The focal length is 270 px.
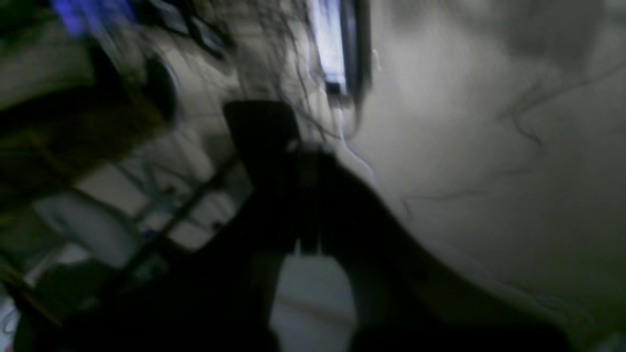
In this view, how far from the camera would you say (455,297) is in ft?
0.164

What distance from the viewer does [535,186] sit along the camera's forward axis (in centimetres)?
15.6
